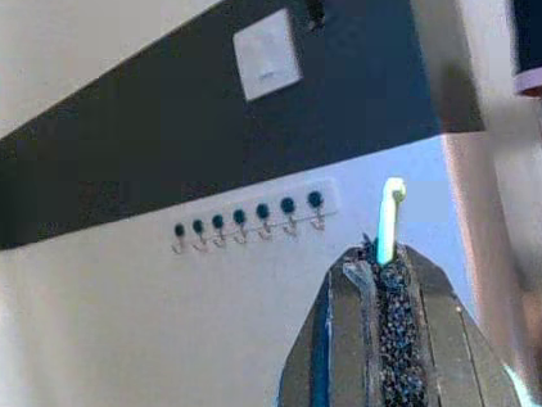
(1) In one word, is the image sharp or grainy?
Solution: Grainy
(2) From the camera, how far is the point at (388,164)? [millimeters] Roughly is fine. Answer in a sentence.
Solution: The distance between the lens and the point at (388,164) is 484 mm.
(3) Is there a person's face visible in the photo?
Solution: No, there isn't.
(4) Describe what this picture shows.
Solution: A gripper holds a small pale hook-shaped piece in front of a wall that has a row of hooks on a strip and a white switch plate on a dark band.
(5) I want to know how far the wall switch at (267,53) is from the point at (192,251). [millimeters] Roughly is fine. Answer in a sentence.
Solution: The distance of the wall switch at (267,53) from the point at (192,251) is about 278 mm.
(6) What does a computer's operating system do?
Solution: It manages the computer's hardware and lets other programs run.
